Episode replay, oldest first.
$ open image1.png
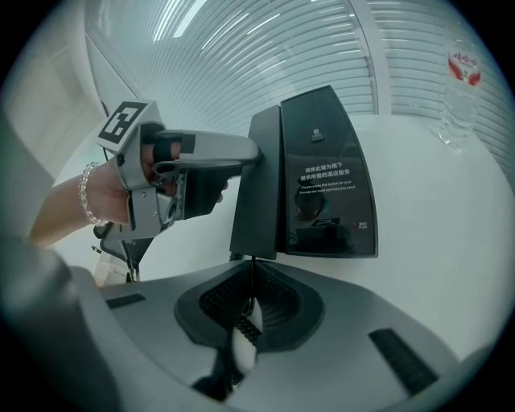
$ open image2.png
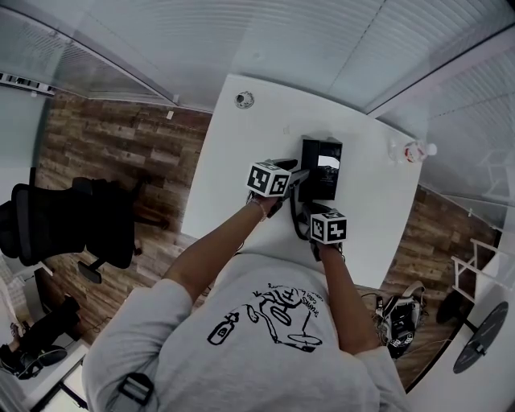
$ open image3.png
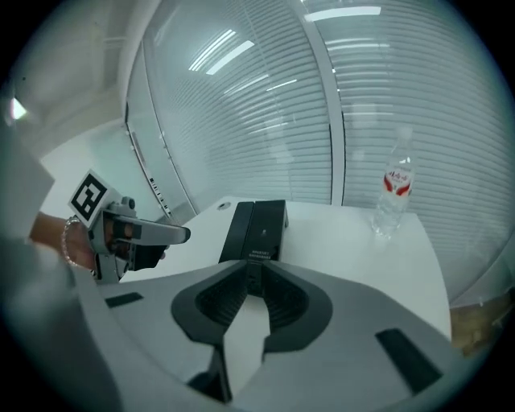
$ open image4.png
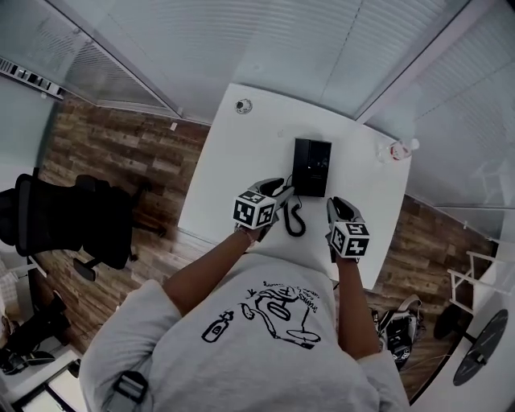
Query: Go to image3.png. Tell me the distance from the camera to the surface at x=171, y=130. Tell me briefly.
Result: About 0.665 metres from the camera.
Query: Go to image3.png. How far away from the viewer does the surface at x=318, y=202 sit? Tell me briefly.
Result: About 0.434 metres.
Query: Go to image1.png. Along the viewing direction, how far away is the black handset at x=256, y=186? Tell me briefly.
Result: Roughly 0.127 metres.
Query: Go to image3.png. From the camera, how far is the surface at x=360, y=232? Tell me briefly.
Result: 0.246 metres or so.
